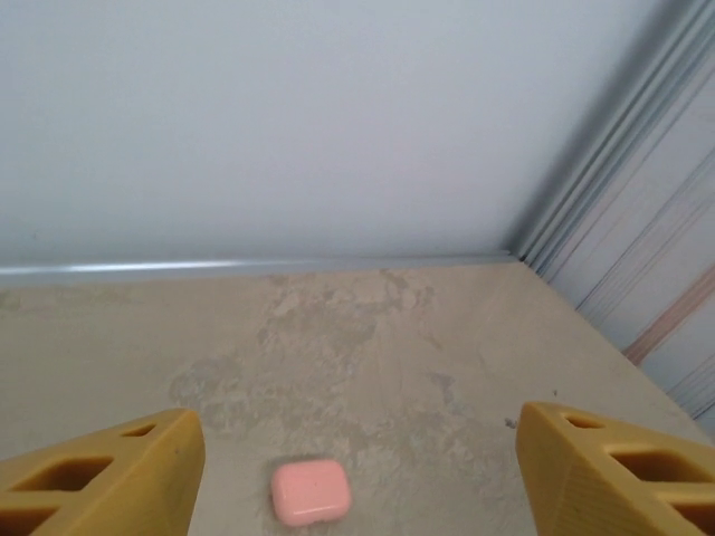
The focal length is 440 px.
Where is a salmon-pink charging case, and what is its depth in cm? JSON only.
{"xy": [311, 490], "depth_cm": 32.5}
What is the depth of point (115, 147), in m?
0.460
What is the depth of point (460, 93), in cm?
61.9
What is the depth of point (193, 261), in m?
0.538
